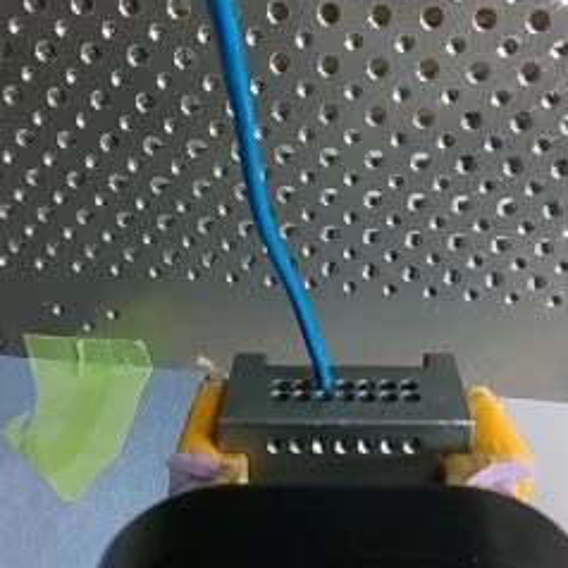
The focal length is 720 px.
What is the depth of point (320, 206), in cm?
32.8
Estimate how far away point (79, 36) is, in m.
0.295
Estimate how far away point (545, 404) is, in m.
0.417
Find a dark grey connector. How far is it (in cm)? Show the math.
Pixel: (337, 414)
Opposite edges: (218, 418), (471, 418)
Size in pixels = 471 - 218 = 253 px
Actual size ≈ 4.2 cm
Distance = focal length × actual size / size in pixels = 720 × 4.2 / 253 = 12.0 cm
